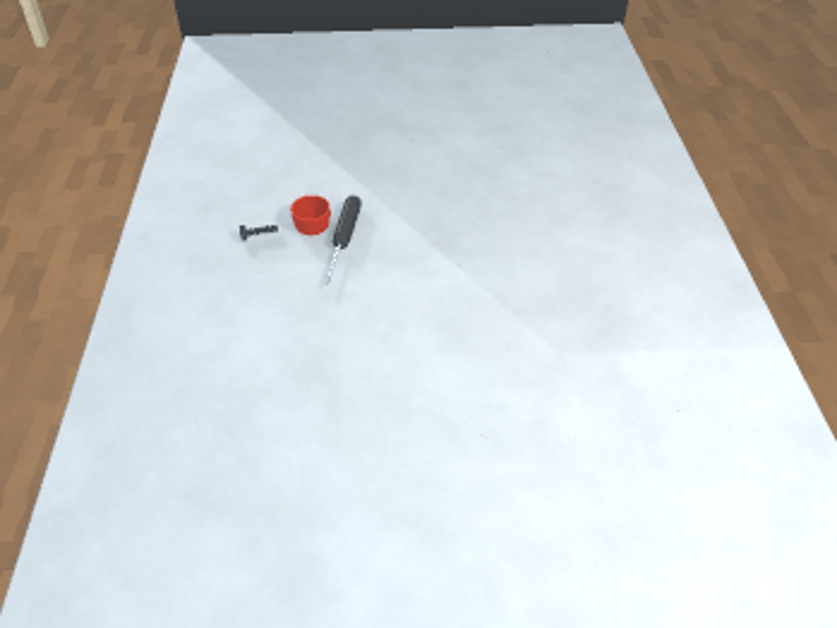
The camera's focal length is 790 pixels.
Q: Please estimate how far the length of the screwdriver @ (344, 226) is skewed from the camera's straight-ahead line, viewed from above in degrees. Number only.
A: 8
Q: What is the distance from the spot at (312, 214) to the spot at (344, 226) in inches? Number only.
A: 2.2
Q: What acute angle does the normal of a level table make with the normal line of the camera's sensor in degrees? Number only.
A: 42
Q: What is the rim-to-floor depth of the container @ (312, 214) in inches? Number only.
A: 0.8
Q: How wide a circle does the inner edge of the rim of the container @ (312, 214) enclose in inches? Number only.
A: 1.6
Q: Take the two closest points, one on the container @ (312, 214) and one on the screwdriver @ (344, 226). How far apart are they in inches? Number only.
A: 0.4
